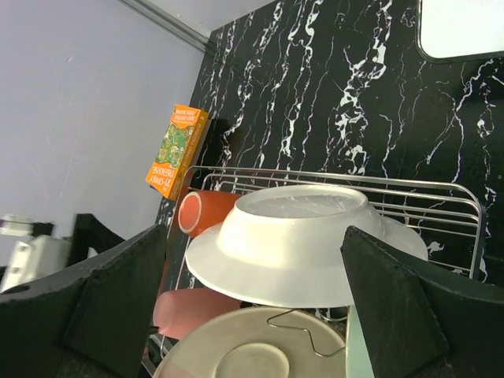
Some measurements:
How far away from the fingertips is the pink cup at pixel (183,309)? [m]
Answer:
0.306 m
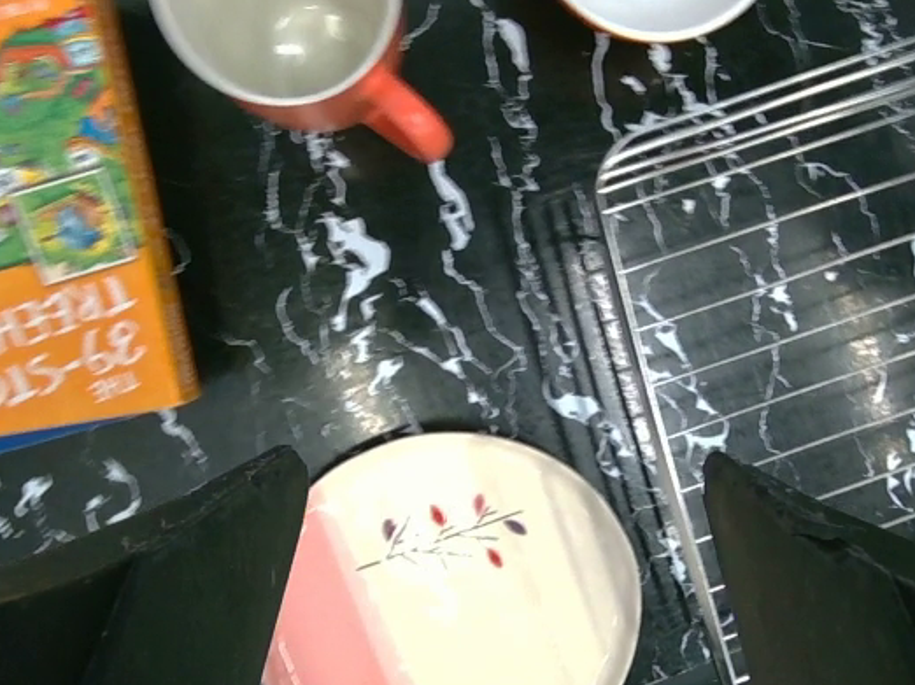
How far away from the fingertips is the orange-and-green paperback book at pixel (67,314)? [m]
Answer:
0.232 m
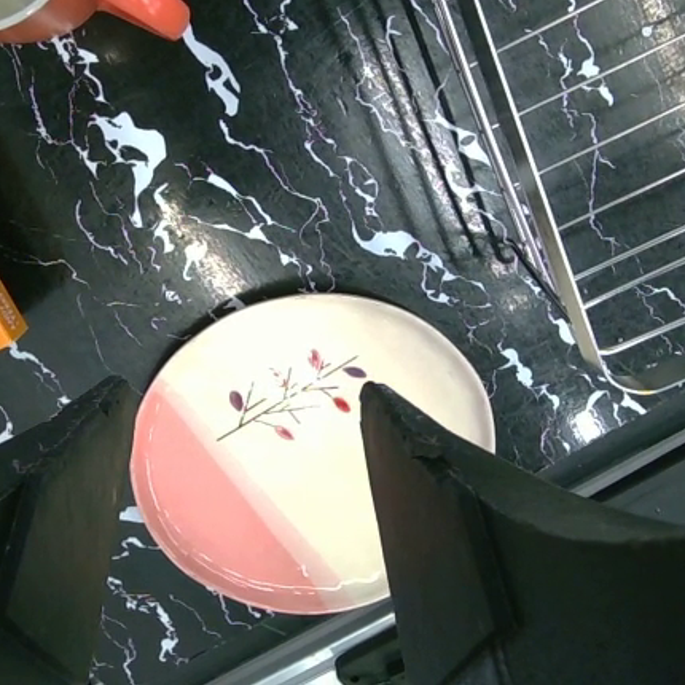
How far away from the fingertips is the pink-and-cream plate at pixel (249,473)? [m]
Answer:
0.226 m
